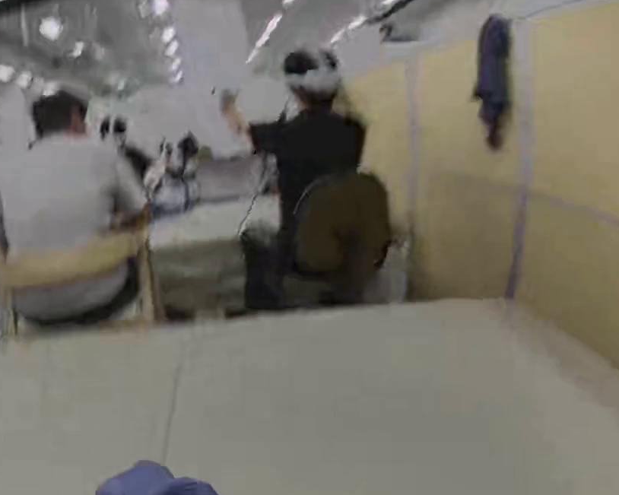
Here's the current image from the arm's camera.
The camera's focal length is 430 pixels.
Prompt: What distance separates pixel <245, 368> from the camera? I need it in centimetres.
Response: 88.2 centimetres

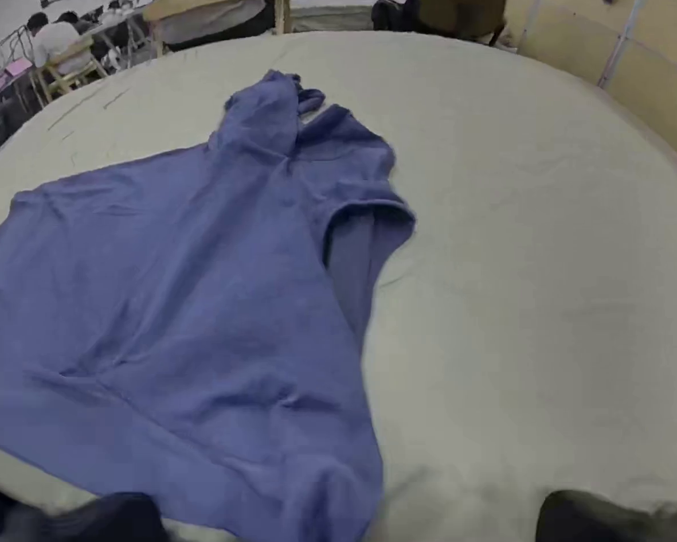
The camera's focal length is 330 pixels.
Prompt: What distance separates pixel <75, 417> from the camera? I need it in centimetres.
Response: 15.3 centimetres

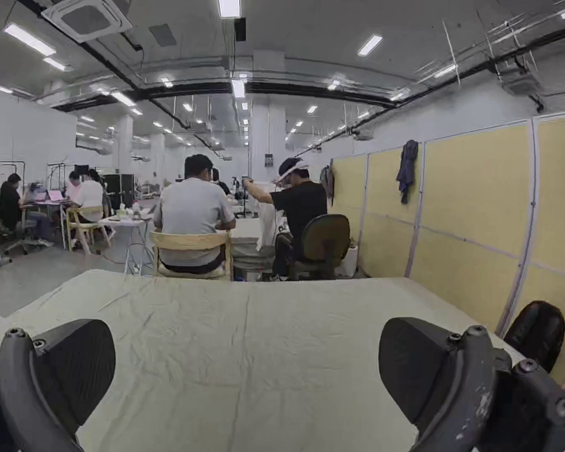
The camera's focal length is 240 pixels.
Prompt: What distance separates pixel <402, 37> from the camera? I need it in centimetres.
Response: 446.0 centimetres

